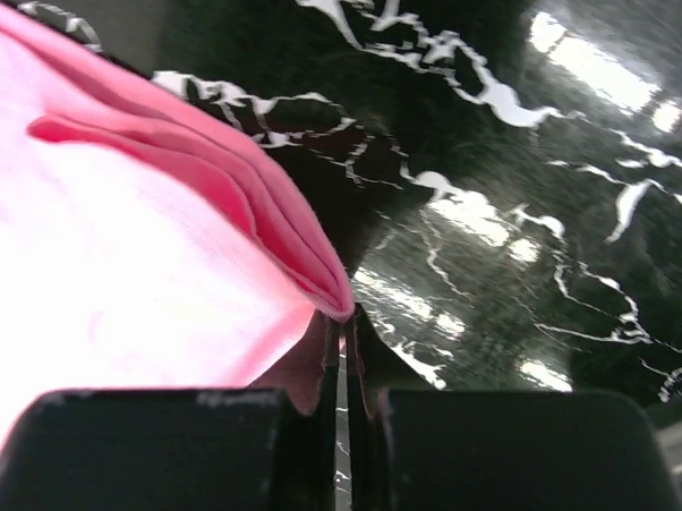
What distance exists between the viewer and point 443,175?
14.6 cm

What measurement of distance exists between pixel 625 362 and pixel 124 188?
0.207m

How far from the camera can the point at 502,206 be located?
0.148 metres

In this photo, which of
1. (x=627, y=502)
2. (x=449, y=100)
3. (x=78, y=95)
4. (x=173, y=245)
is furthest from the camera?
(x=173, y=245)

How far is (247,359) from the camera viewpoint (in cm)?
19.9

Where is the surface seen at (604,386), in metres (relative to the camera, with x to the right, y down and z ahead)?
(0.113, 0.056, 0.187)

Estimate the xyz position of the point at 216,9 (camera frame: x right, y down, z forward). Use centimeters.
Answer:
(-3.7, -7.3, 13.2)

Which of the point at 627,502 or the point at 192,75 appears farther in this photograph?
the point at 192,75

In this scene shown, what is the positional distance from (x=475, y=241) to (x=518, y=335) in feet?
0.166

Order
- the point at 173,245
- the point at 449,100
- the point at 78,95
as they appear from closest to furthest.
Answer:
the point at 449,100 < the point at 78,95 < the point at 173,245

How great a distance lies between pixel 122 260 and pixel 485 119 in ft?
0.500

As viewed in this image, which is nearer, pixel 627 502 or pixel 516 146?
pixel 627 502

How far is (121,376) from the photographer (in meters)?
0.237

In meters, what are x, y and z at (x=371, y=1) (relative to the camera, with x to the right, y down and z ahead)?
(0.008, -0.070, 0.121)

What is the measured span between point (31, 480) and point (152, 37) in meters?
0.146

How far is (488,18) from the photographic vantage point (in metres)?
0.116

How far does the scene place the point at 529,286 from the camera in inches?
6.49

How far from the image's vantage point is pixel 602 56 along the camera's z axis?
0.377 feet

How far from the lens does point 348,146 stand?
0.488 ft

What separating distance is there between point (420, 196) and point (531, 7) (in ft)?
0.208

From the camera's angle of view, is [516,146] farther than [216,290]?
No

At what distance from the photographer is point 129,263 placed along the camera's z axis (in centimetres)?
18.8

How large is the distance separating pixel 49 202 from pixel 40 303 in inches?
2.69
